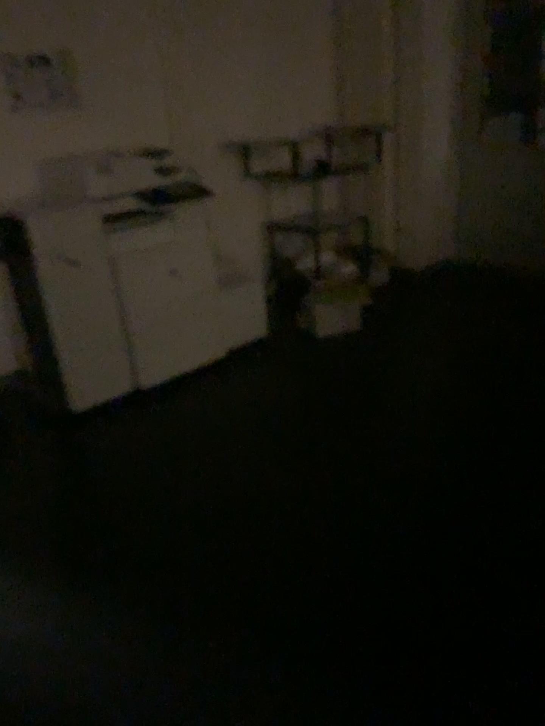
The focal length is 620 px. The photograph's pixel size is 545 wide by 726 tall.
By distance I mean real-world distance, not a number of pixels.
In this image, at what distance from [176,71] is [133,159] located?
2.50ft

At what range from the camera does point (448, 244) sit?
4.98 meters

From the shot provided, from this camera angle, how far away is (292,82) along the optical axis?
174 inches

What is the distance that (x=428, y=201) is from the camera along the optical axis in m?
4.60

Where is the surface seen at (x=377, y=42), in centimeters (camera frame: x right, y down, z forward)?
(73, -214, 423)

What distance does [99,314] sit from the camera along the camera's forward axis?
3.01 metres

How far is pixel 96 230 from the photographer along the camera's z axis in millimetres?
2918

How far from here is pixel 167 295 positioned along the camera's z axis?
10.5ft

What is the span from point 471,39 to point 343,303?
2.17 m

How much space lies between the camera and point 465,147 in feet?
15.2

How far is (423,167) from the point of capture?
14.6 ft

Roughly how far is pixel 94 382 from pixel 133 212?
88 centimetres

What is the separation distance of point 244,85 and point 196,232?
1499 mm

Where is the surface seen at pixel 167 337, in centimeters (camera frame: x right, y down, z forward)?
(-55, -9, 329)

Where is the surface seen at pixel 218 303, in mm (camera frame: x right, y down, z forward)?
(-298, -292, 3496)

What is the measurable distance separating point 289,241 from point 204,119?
116 cm

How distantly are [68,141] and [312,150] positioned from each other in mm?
1852

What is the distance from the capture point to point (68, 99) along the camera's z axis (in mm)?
3371
